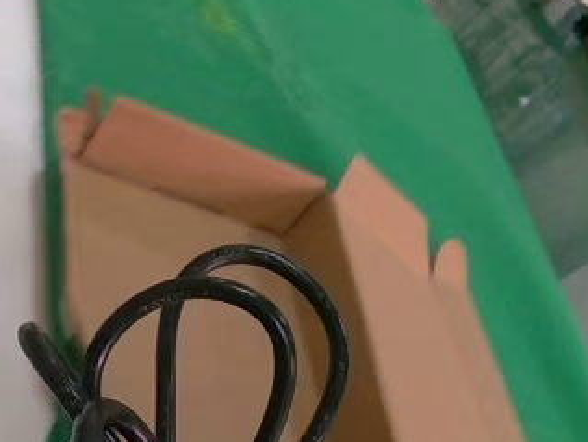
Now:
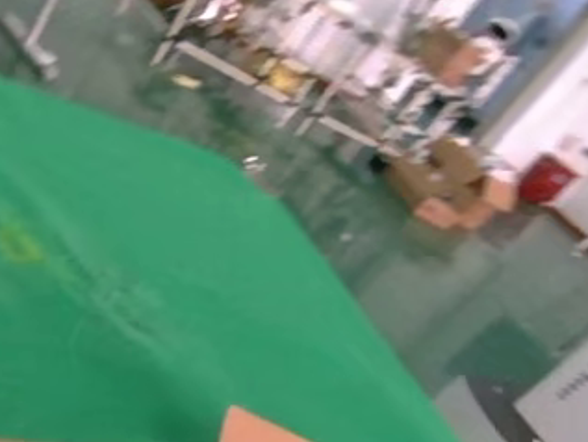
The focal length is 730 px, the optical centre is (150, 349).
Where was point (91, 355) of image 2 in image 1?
[262, 110]
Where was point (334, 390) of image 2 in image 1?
[449, 190]
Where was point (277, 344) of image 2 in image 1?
[410, 143]
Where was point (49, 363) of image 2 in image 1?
[231, 107]
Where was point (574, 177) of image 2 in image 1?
out of view
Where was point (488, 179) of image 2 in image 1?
out of view
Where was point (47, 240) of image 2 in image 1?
[241, 20]
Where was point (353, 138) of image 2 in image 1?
out of view
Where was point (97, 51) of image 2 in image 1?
out of view
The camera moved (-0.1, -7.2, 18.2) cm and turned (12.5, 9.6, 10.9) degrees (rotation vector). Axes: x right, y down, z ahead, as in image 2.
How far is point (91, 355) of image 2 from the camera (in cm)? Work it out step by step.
Same point in image 1: (262, 110)
Lens distortion: small
With the camera's turn undone = (262, 110) rotated by (-12.5, -9.6, -10.9) degrees = (107, 273)
Shift in y = 273 - 355 = -82 px
Pixels from centre = 273 - 349 = -76 px
Depth = (focal length * move down - pixels from centre * move ahead) / shift = (730 * (-7.2) - (-76) * 18.2) / (-82) = (-5256 - (-1383.2)) / (-82) = -3872.8 / (-82) = 47.2 cm
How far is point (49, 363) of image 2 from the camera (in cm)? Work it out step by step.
Same point in image 1: (231, 107)
Lens distortion: small
With the camera's turn undone = (231, 107) rotated by (-12.5, -9.6, -10.9) degrees = (77, 275)
Shift in y = 275 - 363 = -88 px
Pixels from centre = 275 - 349 = -74 px
Depth = (focal length * move down - pixels from centre * move ahead) / shift = (730 * (-7.2) - (-74) * 18.2) / (-88) = (-5256 - (-1346.8)) / (-88) = -3909.2 / (-88) = 44.4 cm
